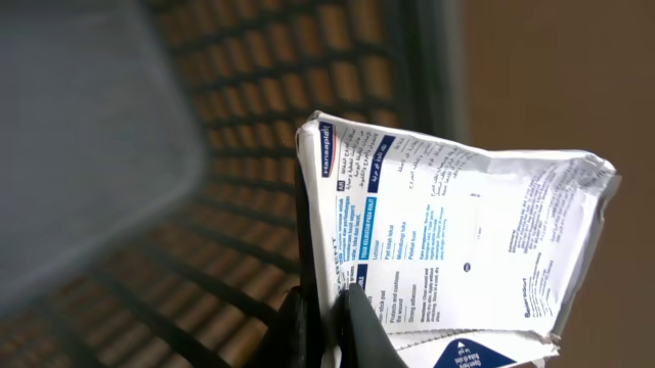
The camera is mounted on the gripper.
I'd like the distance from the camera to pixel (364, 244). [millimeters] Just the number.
108
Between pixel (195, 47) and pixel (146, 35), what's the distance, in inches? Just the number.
1.9
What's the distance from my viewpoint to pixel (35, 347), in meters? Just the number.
0.199
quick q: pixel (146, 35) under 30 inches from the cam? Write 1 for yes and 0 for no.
1
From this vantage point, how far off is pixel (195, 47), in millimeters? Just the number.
280
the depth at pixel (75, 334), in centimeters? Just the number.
20.3
